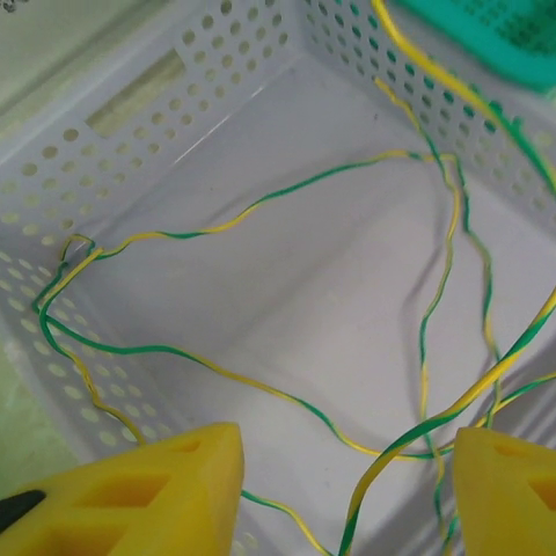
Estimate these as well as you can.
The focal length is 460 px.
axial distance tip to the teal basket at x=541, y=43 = 287 millimeters
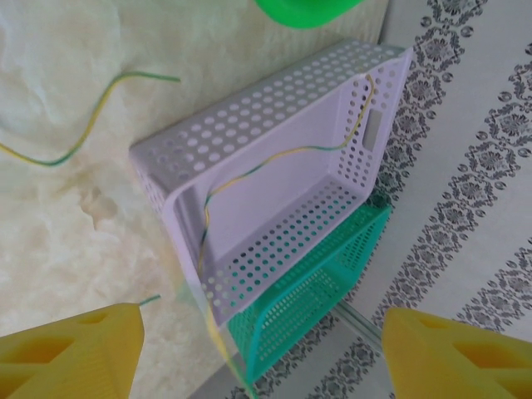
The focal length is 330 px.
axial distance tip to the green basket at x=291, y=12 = 154 millimeters
